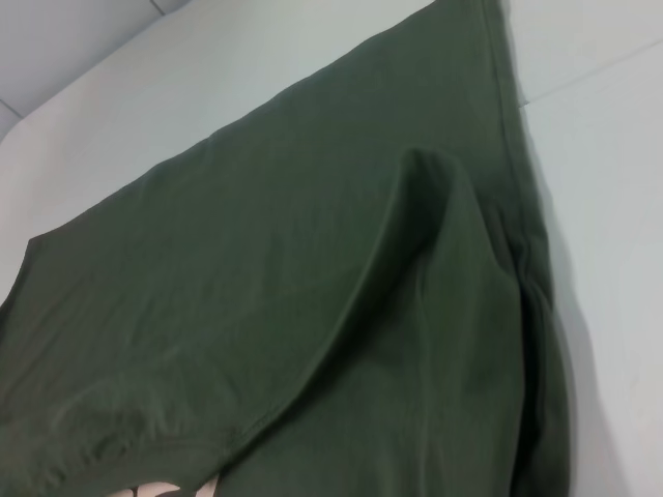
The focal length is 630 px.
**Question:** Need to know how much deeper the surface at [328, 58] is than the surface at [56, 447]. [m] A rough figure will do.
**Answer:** Measured from the camera, the surface at [328, 58] sits behind the surface at [56, 447] by 0.14 m.

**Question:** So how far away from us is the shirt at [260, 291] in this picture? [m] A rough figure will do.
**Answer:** The camera depth at the shirt at [260, 291] is 0.38 m.

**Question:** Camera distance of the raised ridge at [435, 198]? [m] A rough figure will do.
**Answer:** From where the picture was taken, the raised ridge at [435, 198] is about 0.33 m away.

